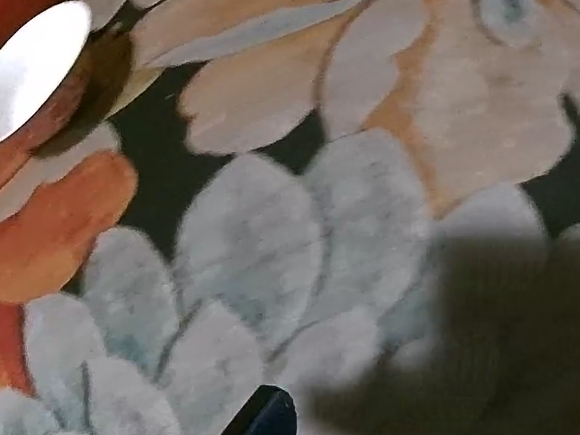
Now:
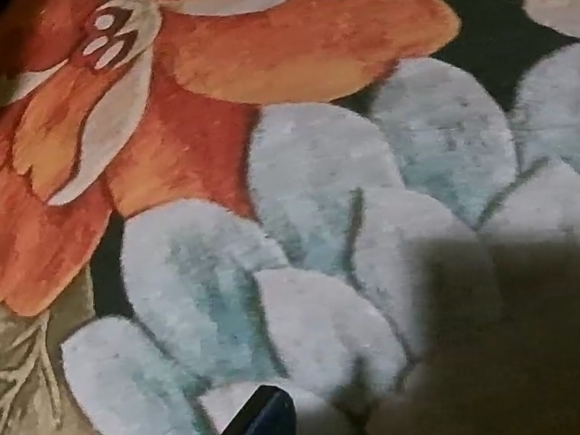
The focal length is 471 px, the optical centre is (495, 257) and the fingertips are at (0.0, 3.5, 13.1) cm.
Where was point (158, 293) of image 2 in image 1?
out of view
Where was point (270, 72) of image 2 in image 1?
[26, 270]
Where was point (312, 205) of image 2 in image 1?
[61, 382]
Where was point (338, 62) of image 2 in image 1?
[60, 251]
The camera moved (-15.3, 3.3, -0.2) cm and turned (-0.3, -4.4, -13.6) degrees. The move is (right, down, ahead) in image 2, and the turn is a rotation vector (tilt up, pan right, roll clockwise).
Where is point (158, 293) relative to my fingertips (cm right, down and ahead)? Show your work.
In image 1: out of view, so can't triangulate
Depth by eye ~ 16.2 cm
Right of the camera ~ -14.3 cm
Down from the camera ~ 1.5 cm
From the fingertips = (right, down, depth) - fingertips = (-14.3, 1.5, 16.2) - (0.0, 3.5, 13.1) = (-14.3, -2.0, 3.1) cm
Between the fingers? no
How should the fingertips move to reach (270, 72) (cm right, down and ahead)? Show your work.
In image 1: (26, 270)
Lens distortion: too large to triangulate
Depth by eye ~ 19.8 cm
Right of the camera ~ -11.0 cm
Down from the camera ~ -9.1 cm
From the fingertips = (right, down, depth) - fingertips = (-11.0, -9.1, 19.8) - (0.0, 3.5, 13.1) = (-11.0, -12.6, 6.7) cm
Between the fingers? no
